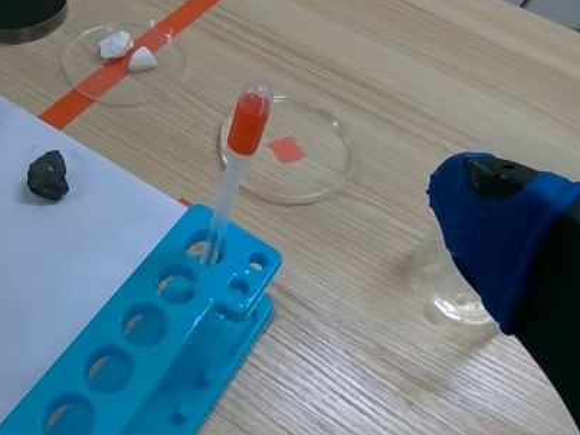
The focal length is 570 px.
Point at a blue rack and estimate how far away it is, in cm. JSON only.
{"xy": [98, 434], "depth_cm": 20.4}
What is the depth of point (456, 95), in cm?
45.7
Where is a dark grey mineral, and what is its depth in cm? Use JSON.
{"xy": [46, 170], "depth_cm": 33.5}
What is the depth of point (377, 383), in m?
0.300
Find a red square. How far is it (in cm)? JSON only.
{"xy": [287, 149], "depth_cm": 39.5}
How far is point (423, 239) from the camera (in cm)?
34.7
